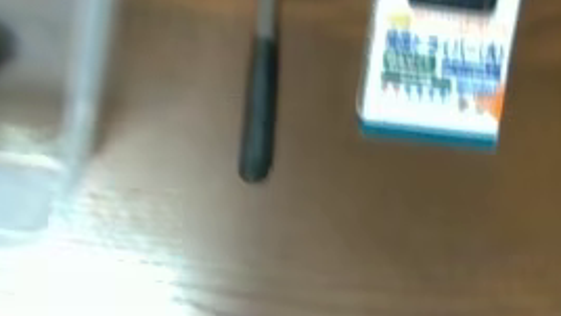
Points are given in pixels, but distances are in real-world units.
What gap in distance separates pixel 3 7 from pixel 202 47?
108mm

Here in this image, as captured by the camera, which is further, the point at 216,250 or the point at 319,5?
the point at 216,250

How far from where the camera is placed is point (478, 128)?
364 mm

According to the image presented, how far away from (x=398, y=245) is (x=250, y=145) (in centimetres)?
10.8

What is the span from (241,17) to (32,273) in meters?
0.190

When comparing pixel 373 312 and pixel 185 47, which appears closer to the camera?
pixel 185 47

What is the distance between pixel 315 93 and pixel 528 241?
15.7 cm

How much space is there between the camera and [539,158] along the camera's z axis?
15.43 inches

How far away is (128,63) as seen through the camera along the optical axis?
0.374 metres

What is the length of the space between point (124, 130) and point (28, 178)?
0.200 ft

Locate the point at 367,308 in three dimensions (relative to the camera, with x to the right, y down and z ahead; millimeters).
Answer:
(52, 89, 413)

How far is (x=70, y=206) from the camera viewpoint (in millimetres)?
394

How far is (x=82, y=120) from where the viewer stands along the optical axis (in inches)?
15.03

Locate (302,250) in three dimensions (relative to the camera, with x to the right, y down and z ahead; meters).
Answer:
(0.013, 0.053, 0.403)

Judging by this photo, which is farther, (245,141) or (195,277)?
(195,277)

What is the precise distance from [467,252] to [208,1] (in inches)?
8.27

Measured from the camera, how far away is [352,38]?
0.372m

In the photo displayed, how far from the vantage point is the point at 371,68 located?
14.01 inches

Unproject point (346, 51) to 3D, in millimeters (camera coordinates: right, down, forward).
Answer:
(37, -60, 374)

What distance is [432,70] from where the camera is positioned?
1.164ft

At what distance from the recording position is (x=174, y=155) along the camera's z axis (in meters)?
0.388
